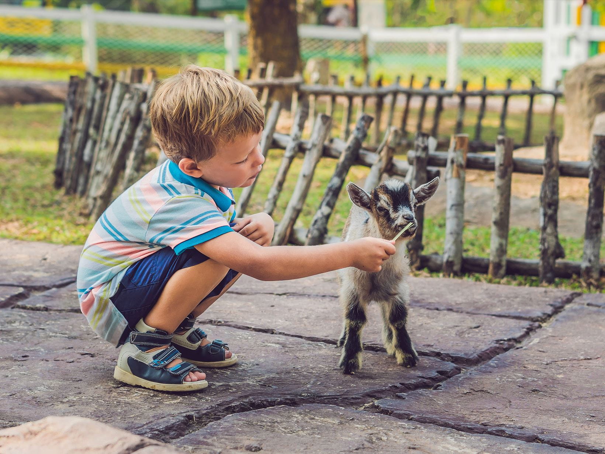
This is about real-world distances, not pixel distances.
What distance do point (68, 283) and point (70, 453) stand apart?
246cm

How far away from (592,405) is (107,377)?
1904 millimetres

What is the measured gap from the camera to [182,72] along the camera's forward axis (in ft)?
8.17

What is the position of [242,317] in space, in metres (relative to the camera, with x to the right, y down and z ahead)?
(-0.32, 0.48, 3.67)

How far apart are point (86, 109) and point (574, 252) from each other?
4.91 m

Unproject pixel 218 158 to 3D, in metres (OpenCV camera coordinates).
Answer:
(-0.30, -0.25, 2.49)

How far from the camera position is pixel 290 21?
456 inches

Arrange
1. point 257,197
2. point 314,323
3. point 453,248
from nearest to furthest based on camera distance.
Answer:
point 314,323 → point 453,248 → point 257,197

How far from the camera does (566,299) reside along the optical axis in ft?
13.5

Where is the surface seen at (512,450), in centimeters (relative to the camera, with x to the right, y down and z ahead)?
(68, 72, 225)

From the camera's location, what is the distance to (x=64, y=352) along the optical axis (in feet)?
10.0

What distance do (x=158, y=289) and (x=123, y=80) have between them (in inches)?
226

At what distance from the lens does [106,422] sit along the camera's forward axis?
230cm

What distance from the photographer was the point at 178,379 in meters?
2.61

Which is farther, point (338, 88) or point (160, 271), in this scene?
point (338, 88)

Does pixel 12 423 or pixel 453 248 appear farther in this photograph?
pixel 453 248

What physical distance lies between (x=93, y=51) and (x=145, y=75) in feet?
6.90

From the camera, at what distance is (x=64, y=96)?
1444 centimetres

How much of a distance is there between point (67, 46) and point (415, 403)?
71.7ft

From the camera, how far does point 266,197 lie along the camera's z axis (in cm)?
751

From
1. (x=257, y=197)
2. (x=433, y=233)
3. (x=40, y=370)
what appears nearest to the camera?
(x=40, y=370)

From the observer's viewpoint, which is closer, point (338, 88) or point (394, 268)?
point (394, 268)

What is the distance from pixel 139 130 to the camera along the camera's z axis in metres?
6.14
